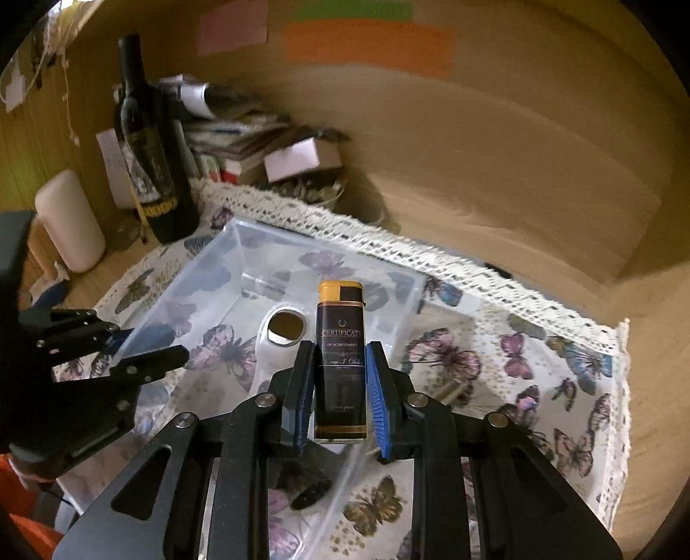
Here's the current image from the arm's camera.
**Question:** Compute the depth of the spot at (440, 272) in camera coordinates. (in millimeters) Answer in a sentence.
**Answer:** The camera sees the spot at (440, 272) at a depth of 273 millimeters.

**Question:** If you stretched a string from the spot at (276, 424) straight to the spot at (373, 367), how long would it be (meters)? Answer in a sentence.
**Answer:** The segment joining the spot at (276, 424) and the spot at (373, 367) has a length of 0.044 meters.

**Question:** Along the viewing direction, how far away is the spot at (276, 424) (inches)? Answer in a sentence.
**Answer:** Seen from the camera, the spot at (276, 424) lies at a depth of 2.8 inches.

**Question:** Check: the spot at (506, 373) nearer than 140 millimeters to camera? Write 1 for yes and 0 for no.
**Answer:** 0

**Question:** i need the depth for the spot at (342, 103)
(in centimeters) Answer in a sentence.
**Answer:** Along the camera's viewing axis, the spot at (342, 103) is 27.1 centimeters out.

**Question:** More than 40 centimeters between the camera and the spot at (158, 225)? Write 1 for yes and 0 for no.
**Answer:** 0

